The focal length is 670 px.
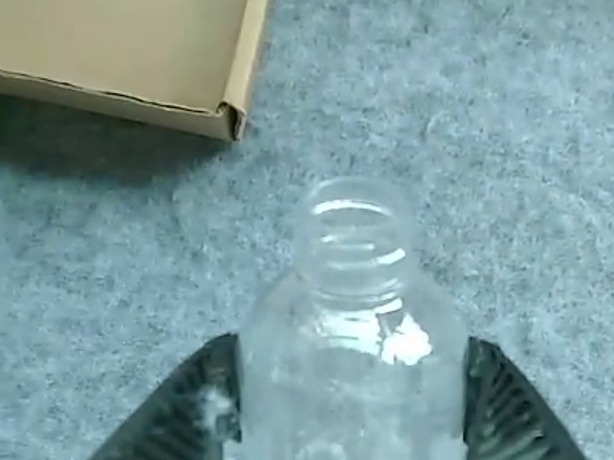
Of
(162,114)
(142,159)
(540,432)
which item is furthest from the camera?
(142,159)

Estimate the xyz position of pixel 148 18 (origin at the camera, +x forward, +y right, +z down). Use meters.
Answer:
(0.230, -0.052, -0.071)

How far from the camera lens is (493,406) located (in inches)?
4.05

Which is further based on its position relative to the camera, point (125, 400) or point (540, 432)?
point (125, 400)

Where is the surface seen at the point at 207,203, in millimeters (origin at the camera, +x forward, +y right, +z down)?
(226, -33, -9)

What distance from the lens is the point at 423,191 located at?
0.758ft

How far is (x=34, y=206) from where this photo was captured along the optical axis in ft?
0.731

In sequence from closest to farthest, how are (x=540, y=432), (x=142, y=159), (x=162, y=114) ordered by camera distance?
(x=540, y=432)
(x=162, y=114)
(x=142, y=159)

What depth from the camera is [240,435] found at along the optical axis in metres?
0.112

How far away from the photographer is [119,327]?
221mm

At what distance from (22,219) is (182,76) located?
0.068 meters

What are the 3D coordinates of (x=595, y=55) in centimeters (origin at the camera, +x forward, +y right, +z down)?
(24.1, 10.8, -6.5)

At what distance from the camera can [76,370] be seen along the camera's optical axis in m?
0.219

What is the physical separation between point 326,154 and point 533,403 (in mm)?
142

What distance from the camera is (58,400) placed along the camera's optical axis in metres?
0.217

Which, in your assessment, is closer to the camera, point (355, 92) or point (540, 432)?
point (540, 432)

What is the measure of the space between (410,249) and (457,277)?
0.022 meters

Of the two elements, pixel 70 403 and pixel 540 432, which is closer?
pixel 540 432

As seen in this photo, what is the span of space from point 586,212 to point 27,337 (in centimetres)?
19.3

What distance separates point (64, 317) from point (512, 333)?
0.488ft

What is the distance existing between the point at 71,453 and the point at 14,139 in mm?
101

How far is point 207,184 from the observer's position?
8.93 inches

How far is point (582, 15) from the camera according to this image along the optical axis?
242 mm
